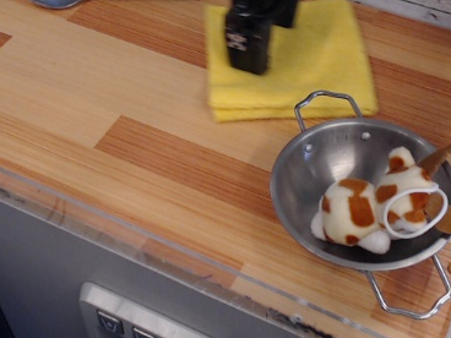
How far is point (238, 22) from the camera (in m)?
0.448
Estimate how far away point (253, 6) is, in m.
0.438
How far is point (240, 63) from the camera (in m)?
0.490
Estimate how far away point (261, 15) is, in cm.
45.6
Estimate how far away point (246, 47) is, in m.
0.479
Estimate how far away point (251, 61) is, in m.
0.486
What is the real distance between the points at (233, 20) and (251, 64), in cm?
4.2
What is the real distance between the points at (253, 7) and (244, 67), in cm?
6.3
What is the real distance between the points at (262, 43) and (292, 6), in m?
0.069
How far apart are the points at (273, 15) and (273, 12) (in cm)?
0.2
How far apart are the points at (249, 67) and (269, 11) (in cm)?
5.9
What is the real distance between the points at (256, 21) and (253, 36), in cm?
1.2
